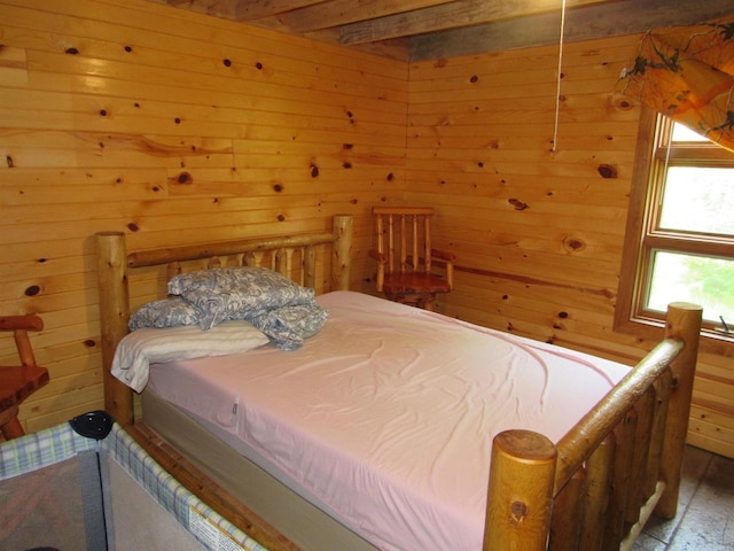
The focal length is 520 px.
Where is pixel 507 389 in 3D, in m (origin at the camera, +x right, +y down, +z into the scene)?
(0.54, 0.44, 2.00)

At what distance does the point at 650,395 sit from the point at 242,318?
1.70 meters

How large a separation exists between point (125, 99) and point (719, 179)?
9.76 feet

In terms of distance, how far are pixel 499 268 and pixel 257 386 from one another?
6.96ft

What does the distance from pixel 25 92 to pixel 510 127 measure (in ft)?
8.70

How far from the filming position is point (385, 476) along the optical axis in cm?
146

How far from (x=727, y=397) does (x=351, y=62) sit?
2.94m

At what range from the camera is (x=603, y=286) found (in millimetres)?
3096

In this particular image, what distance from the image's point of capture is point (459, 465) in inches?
58.6

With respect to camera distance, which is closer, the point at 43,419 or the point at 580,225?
the point at 43,419

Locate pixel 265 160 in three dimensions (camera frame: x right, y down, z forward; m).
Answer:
(-0.59, -0.68, 3.06)

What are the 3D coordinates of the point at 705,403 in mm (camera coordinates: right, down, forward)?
(1814, 684, 2797)

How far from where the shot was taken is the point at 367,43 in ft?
11.2

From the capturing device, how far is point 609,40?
9.43 feet

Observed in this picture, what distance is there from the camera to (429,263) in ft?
12.4

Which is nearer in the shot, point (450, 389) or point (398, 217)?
point (450, 389)

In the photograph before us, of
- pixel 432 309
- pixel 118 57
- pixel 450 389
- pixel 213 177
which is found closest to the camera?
pixel 450 389

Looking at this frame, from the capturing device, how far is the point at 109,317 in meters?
2.41

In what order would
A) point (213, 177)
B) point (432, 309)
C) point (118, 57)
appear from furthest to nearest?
point (432, 309)
point (213, 177)
point (118, 57)

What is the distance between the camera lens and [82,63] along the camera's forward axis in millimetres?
2297

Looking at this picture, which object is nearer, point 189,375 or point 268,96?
point 189,375

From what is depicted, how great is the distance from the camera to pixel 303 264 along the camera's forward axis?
10.8 feet

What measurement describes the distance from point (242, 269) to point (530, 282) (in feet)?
6.17
